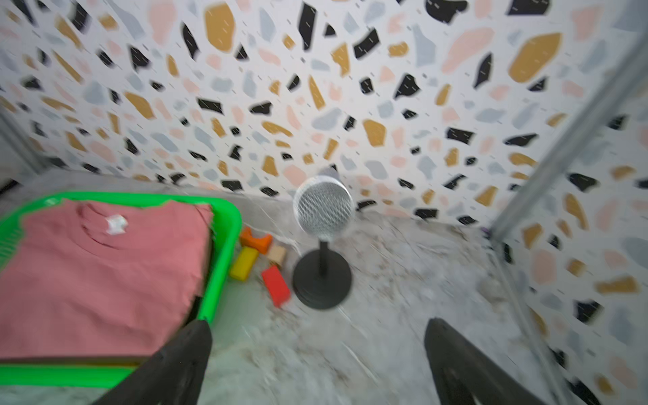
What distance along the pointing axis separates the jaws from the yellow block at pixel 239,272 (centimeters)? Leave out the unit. 25.1
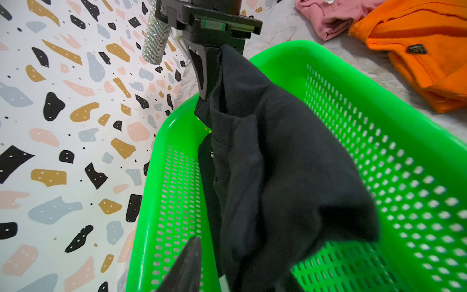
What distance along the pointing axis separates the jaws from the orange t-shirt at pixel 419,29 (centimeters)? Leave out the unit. 22.3
